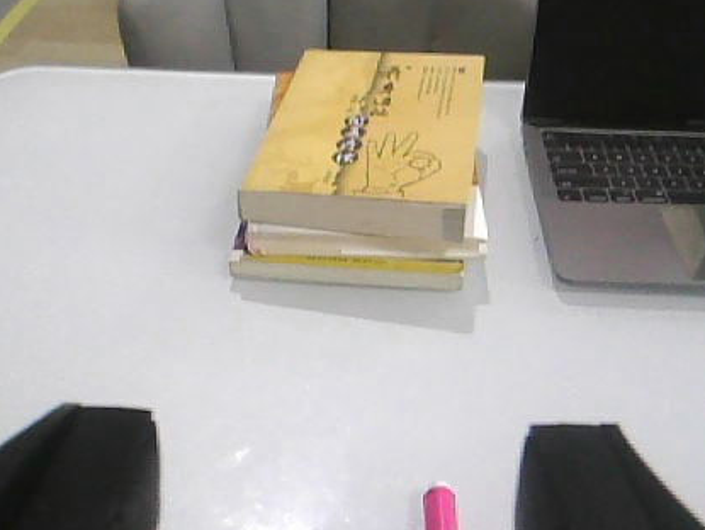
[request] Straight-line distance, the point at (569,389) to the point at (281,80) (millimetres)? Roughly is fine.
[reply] 383 mm
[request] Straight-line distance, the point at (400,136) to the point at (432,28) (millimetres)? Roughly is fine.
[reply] 489 mm
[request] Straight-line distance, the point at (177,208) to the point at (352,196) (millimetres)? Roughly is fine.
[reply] 161 mm
